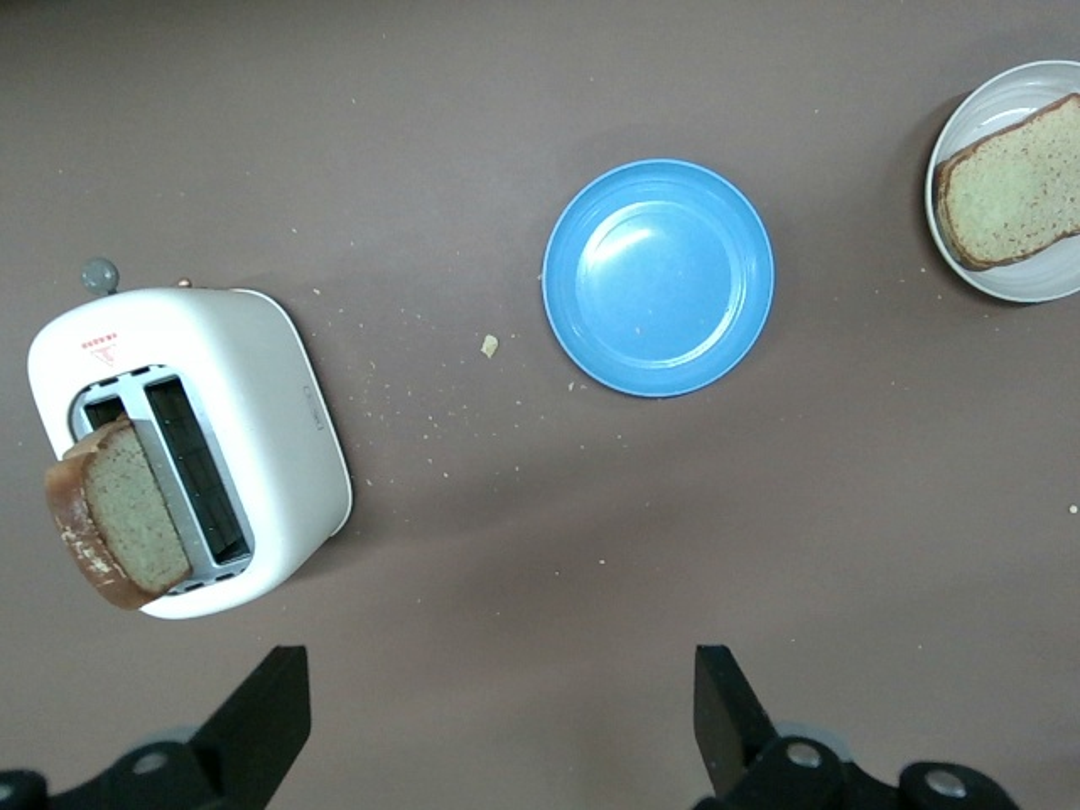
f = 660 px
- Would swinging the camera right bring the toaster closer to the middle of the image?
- No.
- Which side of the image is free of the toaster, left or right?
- Right.
